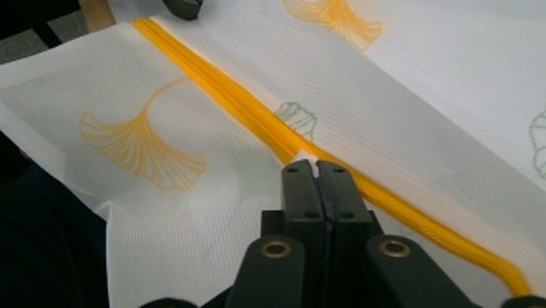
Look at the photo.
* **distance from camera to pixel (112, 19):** 22.7 cm
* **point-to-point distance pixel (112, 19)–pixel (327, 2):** 13.4 cm
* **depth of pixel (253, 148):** 15.7 cm
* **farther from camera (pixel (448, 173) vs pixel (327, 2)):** Pixel (327, 2)
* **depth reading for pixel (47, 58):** 17.6 cm
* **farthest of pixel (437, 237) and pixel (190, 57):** Pixel (190, 57)
